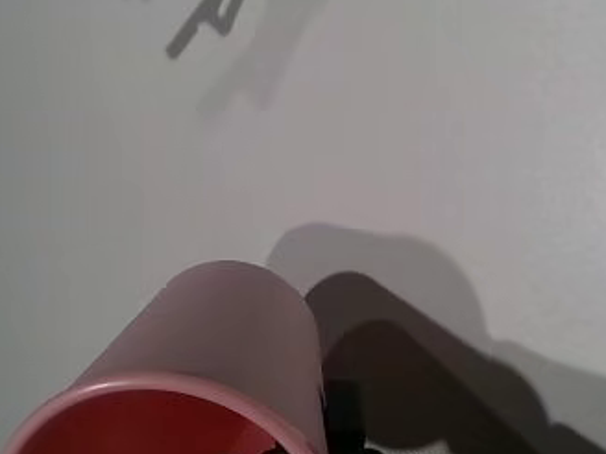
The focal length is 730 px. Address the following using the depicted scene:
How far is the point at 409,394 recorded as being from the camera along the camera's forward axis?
240mm

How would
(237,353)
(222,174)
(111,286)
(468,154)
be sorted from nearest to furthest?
(237,353) → (468,154) → (222,174) → (111,286)

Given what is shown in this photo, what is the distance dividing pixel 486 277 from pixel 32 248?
24.4 cm

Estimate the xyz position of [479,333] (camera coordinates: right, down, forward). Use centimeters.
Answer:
(5.4, 3.2, 22.6)

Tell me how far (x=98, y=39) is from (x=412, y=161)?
0.593 ft

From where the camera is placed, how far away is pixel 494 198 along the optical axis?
8.78 inches

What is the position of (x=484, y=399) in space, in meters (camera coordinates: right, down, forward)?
(0.055, 0.052, 0.224)

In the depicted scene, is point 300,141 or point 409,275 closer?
point 409,275

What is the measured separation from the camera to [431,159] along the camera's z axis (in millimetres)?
235

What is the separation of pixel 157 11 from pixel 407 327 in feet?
0.58

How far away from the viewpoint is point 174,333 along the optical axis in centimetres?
15.0

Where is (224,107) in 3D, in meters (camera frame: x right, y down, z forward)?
(-0.032, -0.048, 0.290)

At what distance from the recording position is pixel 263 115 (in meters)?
0.28

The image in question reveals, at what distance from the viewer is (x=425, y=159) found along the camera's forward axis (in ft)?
0.78

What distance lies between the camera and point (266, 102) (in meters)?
0.28

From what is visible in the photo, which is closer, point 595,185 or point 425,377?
point 595,185

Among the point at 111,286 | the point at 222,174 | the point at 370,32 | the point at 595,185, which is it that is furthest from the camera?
the point at 111,286

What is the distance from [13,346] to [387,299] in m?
0.23

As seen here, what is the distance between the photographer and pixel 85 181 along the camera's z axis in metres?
0.34

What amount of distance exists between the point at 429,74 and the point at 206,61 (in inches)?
4.07

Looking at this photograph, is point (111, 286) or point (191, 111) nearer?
point (191, 111)

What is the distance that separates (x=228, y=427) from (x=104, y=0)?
227 mm

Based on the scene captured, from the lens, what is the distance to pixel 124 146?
0.33 meters
